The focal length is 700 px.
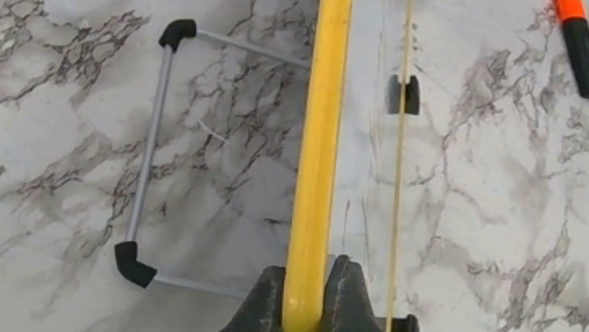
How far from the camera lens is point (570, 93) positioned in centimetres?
59.5

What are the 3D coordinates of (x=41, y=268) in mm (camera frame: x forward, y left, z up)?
(331, 116, -47)

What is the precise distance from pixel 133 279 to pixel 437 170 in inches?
8.96

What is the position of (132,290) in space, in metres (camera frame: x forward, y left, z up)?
(0.348, 0.079, -0.061)

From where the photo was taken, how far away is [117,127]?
375mm

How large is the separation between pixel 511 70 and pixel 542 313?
0.654 ft

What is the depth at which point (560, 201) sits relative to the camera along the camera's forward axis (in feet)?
1.762

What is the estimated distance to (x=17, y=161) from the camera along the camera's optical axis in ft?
1.124

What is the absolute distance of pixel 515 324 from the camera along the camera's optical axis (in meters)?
0.468

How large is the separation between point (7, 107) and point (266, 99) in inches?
5.74

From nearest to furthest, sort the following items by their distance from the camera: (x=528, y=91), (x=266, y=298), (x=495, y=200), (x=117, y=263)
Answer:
(x=266, y=298), (x=117, y=263), (x=495, y=200), (x=528, y=91)

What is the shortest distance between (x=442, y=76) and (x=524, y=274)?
156 millimetres

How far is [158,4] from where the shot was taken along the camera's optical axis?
414mm

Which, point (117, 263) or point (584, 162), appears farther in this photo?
point (584, 162)

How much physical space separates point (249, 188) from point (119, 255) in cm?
8.5

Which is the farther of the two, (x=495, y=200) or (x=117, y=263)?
(x=495, y=200)

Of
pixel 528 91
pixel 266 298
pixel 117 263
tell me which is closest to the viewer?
pixel 266 298

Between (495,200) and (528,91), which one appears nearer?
(495,200)

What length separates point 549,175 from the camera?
542 millimetres

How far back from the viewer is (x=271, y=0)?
459 mm

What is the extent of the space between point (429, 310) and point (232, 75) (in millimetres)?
189

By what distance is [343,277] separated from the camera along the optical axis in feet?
0.429

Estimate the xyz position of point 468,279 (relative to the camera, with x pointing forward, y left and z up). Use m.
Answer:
(0.460, -0.116, -0.076)
